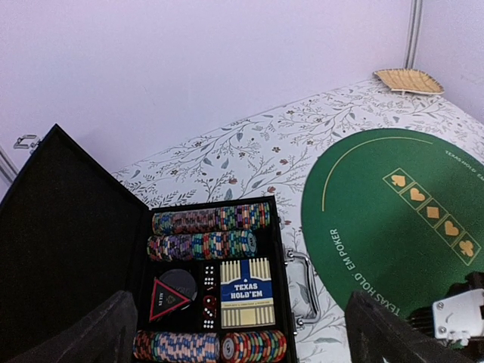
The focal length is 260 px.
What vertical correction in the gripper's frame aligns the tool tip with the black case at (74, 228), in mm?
Down by 86 mm
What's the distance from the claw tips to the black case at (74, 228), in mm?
271 mm
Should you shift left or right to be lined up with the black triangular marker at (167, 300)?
Left
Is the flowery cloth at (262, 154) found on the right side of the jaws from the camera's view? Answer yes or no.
Yes
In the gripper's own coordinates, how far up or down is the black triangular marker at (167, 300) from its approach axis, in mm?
Down by 191 mm
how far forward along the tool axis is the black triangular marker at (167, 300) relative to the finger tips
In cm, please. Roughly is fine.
14 cm
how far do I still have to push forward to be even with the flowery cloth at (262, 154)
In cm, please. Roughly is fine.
42 cm
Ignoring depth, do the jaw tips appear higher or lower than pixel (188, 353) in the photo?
Higher
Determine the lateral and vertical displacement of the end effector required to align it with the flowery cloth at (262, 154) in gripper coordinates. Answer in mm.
Right by 46 mm / down by 92 mm
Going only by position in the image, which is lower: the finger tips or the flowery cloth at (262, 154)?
The finger tips
